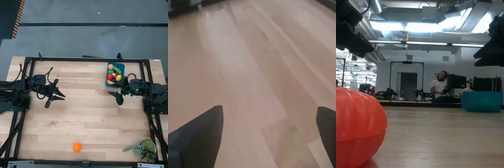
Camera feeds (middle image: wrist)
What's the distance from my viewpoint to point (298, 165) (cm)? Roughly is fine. As far as I can tell, point (298, 165) is 22 centimeters from the camera.
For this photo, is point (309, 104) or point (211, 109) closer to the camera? Point (309, 104) and point (211, 109) differ in depth, and the closer of them is point (211, 109).
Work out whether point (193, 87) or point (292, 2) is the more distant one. Comparing point (292, 2) and point (193, 87), the more distant object is point (292, 2).
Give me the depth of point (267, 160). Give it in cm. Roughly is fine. Point (267, 160) sits 24 centimeters from the camera.
